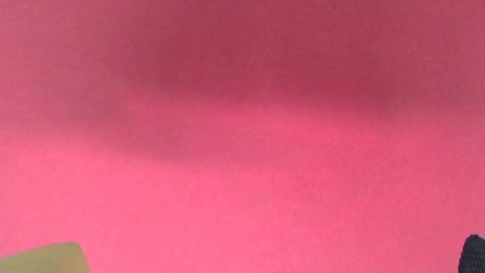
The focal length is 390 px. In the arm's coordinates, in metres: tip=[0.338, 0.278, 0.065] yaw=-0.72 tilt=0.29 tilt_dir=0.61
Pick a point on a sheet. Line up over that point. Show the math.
Sheet: at (249, 102)
Where the gripper would land: (265, 186)
Offset right in the picture ~ -0.005 m
Offset up in the picture ~ 0.032 m
Picture right, in the arm's axes = (cos(yaw), sin(yaw)) = (cos(-0.72), sin(-0.72)) = (0.752, -0.659)
Picture up, in the arm's axes = (-sin(yaw), cos(yaw)) = (0.659, 0.752)
Move = offset right * picture right + offset up * picture up = -0.005 * (0.752, -0.659) + 0.032 * (0.659, 0.752) = (0.017, 0.027) m
Target = tip + move = (0.338, 0.278) + (0.017, 0.027) = (0.355, 0.305) m
Length of the move = sqrt(0.017**2 + 0.027**2) = 0.032 m
Lined up to begin with (within 0.02 m)? 0.032 >= 0.02, so no
